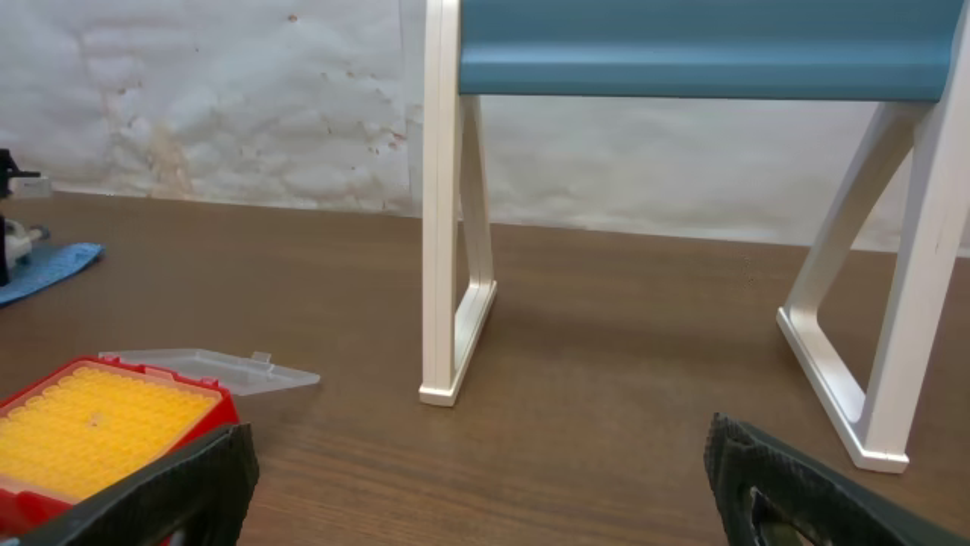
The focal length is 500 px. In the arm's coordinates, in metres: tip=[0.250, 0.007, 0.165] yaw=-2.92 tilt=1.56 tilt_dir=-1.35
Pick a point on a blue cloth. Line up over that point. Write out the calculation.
Blue cloth: at (816, 50)
Where the gripper would land: below the picture
Offset right in the picture: about 0.175 m
Offset up in the picture: about 0.219 m
Picture right, in the arm's axes = (cos(yaw), sin(yaw)) = (cos(-2.92), sin(-2.92)) = (-0.976, -0.220)
Picture up, in the arm's axes = (-sin(yaw), cos(yaw)) = (0.220, -0.976)
Move = offset right * picture right + offset up * picture up = 0.175 * (-0.976, -0.220) + 0.219 * (0.220, -0.976) = (-0.123, -0.252) m
Target = tip + move = (0.250, 0.007) + (-0.123, -0.252) = (0.127, -0.245) m
Length of the move = sqrt((-0.123)^2 + (-0.252)^2) = 0.280 m
Lined up already (within 0.02 m)? 0.280 >= 0.02, so no
